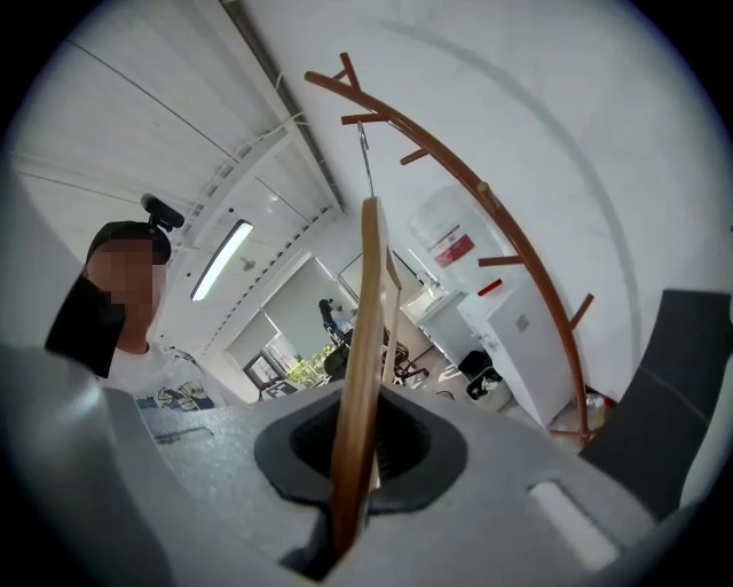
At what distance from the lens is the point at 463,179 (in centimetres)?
25.8

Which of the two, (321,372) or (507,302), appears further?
(321,372)

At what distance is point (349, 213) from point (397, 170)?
7.624 ft

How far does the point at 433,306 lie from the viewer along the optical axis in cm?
126.4

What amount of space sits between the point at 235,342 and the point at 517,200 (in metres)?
5.099

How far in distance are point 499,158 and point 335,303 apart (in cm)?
312.4

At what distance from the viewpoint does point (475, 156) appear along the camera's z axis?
0.405m

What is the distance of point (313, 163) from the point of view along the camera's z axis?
1.671 metres

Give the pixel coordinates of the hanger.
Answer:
(364, 334)

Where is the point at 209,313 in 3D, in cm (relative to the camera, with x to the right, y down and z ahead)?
(-301.0, 42.7, 262.2)

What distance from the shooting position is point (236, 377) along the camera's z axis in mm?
3499

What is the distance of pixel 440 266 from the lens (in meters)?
0.708

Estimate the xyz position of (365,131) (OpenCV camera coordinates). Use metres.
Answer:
(-0.005, -0.865, 0.741)

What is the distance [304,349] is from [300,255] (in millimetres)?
1919

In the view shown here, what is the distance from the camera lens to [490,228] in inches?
22.11

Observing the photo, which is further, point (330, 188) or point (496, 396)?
point (330, 188)

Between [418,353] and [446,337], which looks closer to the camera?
[446,337]

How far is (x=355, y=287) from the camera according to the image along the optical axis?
9.166ft
